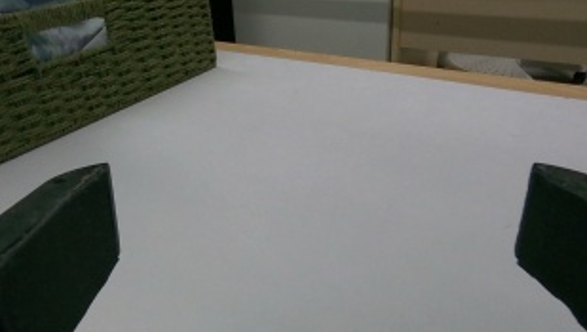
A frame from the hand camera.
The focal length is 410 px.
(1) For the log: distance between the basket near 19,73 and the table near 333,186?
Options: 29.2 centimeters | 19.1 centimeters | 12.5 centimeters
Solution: 29.2 centimeters
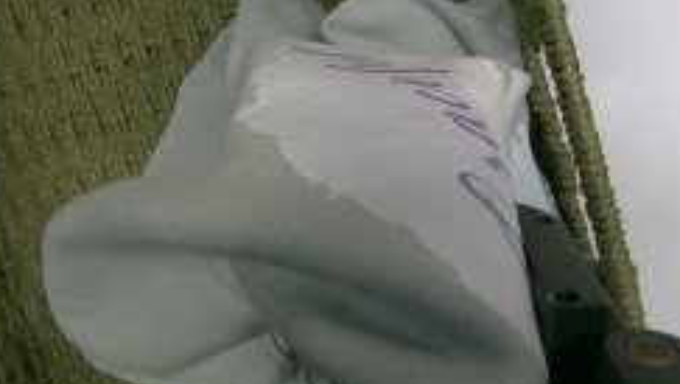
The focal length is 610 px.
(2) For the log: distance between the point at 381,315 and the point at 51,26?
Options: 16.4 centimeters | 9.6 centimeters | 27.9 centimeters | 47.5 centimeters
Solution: 27.9 centimeters
